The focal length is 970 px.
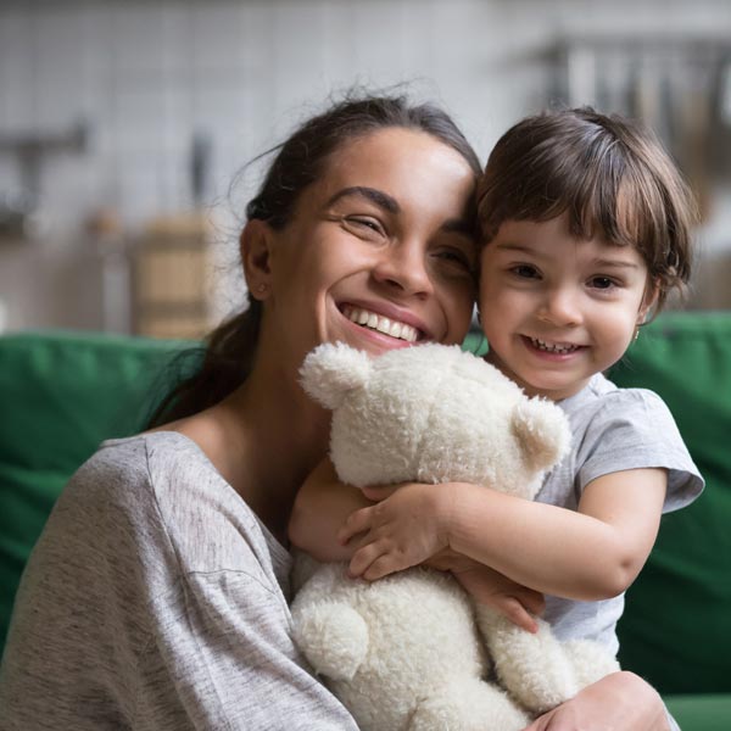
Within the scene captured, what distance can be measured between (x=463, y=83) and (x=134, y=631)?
3643 millimetres

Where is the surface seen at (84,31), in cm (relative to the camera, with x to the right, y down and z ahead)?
(-120, -142, 414)

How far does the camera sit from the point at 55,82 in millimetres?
4152

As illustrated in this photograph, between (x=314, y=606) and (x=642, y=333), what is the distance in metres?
0.66

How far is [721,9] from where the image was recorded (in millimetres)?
4047

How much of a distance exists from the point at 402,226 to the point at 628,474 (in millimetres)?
316

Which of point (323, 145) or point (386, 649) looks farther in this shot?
point (323, 145)

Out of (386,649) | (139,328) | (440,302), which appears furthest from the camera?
(139,328)

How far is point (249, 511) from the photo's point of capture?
0.83 metres

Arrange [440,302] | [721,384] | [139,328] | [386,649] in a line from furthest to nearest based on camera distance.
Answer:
[139,328] → [721,384] → [440,302] → [386,649]

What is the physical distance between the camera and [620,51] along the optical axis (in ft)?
13.1

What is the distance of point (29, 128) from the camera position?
13.6 ft

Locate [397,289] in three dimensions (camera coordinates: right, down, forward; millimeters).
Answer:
(31, -72, 919)

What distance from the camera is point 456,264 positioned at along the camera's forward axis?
3.13ft

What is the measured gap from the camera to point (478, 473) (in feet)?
2.43

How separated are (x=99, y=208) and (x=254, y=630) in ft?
12.0

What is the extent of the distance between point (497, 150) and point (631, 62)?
3.38 metres

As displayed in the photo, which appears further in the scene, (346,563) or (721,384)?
(721,384)

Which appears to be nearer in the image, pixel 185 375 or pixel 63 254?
pixel 185 375

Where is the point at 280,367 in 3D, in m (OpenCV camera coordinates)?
(-0.09, 0.00, 1.00)

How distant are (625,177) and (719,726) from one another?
628 mm

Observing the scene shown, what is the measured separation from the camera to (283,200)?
104 centimetres

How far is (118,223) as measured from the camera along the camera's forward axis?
13.5ft
